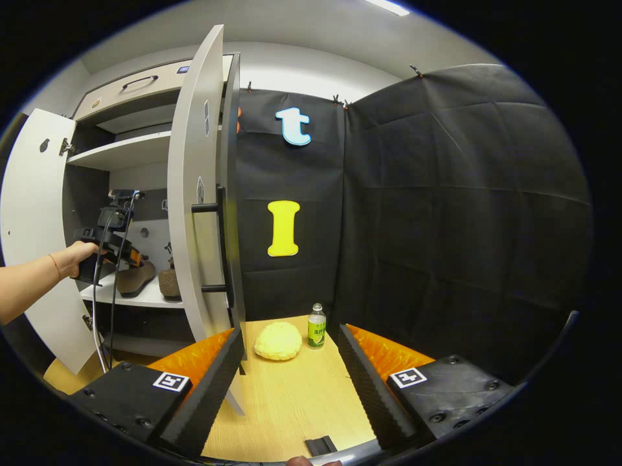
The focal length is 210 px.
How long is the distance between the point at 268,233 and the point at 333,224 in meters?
0.38

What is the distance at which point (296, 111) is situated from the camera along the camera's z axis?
1025 mm

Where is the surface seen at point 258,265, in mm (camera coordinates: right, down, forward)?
(-274, 197, 1060)

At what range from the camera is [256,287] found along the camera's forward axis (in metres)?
1.07

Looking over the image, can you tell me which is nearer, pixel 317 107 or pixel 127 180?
pixel 127 180

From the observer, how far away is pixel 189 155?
0.17 m

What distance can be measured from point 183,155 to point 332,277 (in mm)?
1191

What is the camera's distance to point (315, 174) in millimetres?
1116

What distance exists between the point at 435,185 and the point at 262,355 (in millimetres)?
958

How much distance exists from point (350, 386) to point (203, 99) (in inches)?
35.69

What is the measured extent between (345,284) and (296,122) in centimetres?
110.3

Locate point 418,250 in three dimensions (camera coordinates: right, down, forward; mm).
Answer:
(426, 75, 735)

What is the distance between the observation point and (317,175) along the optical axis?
1.12m

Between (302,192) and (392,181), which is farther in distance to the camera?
(302,192)

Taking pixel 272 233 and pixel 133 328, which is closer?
pixel 133 328

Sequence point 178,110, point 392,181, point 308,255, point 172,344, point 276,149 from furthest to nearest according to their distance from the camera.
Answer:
point 308,255 → point 276,149 → point 392,181 → point 172,344 → point 178,110

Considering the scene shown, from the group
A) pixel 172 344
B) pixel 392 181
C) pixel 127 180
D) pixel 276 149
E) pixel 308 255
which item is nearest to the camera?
pixel 172 344

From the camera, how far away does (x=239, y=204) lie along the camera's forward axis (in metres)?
0.97

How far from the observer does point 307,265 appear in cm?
117.3

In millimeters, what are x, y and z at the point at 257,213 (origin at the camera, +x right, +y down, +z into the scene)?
(-270, -111, 1023)

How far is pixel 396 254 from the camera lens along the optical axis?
2.762 ft

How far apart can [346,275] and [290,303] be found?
0.38m

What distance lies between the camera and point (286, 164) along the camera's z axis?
1.05m
